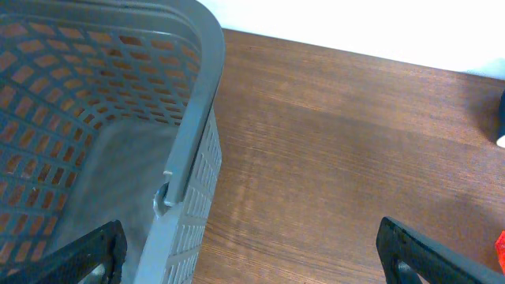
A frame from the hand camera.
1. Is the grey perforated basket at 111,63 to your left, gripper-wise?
Yes
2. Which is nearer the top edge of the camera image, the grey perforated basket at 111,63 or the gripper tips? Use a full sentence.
The grey perforated basket at 111,63 is nearer the top of the camera image than the gripper tips.
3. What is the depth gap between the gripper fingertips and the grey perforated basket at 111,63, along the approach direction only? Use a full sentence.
Along the gripper's pointing direction, the grey perforated basket at 111,63 lies ahead of the fingertips by 26cm.
